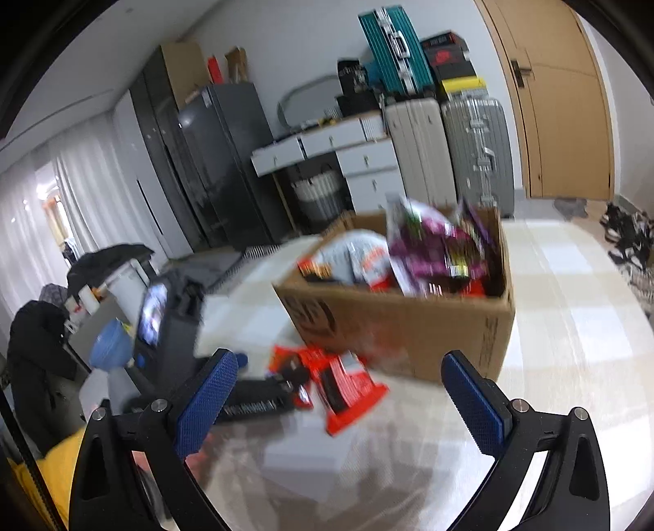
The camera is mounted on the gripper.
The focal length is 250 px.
Input: What is the depth value of the surface at (x=440, y=340)? (in centimetres)
Output: approximately 18.1 centimeters
Input: Tell me: the surface at (x=454, y=147) or the surface at (x=430, y=222), which is nearer the camera?
Output: the surface at (x=430, y=222)
Input: What depth does the camera see the surface at (x=380, y=226) at? (in centimetres)
Output: approximately 33.9 centimeters
Input: Quick one: the surface at (x=174, y=400) nearer the lens than the surface at (x=387, y=154)?
Output: yes
